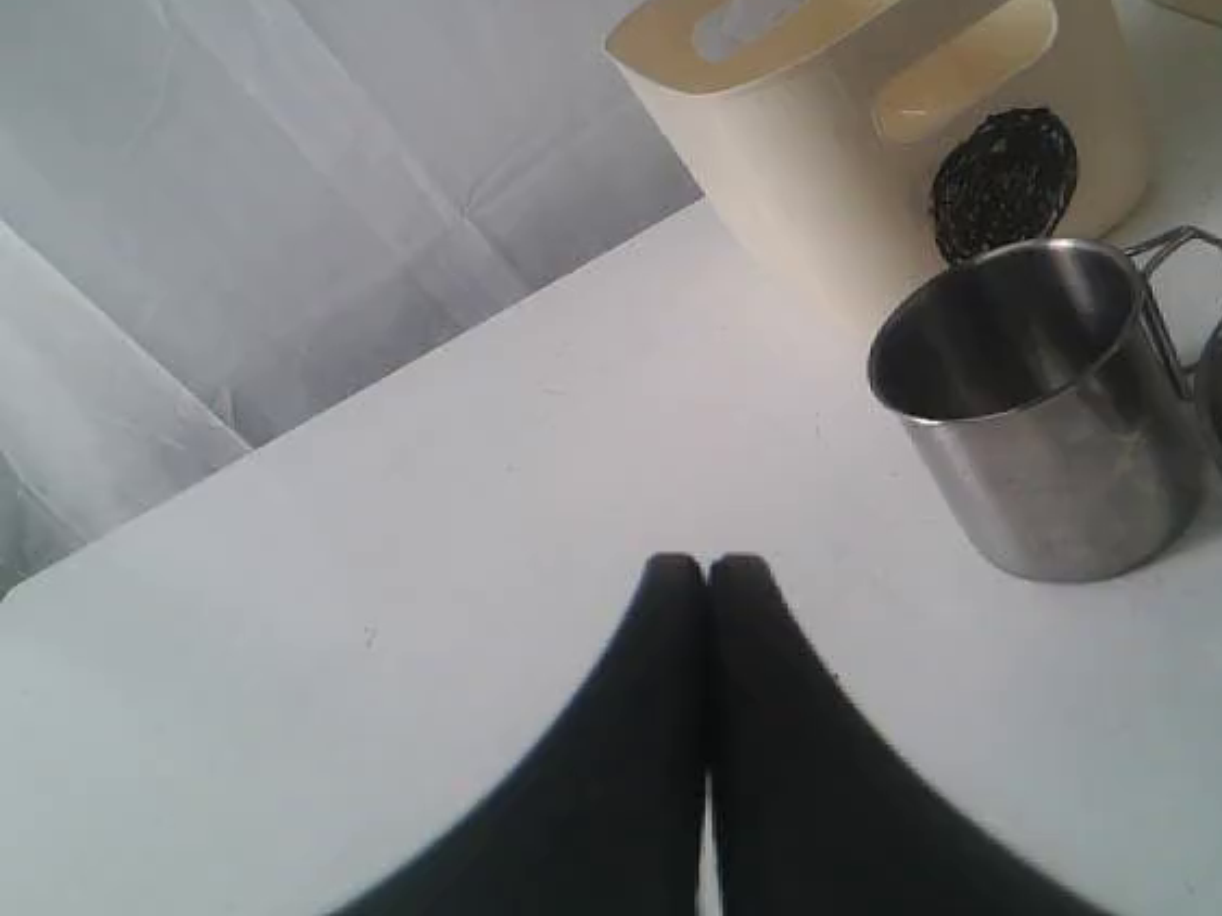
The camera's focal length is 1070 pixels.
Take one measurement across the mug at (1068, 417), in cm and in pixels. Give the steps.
Physical size ~ 10.4 cm
Edge pixels: (1052, 241), (1083, 580)
Size in the image = sqrt((1083 - 1052)**2 + (580 - 241)**2) = 340 px
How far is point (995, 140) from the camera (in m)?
0.414
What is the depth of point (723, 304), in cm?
59.6
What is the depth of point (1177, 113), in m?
0.510
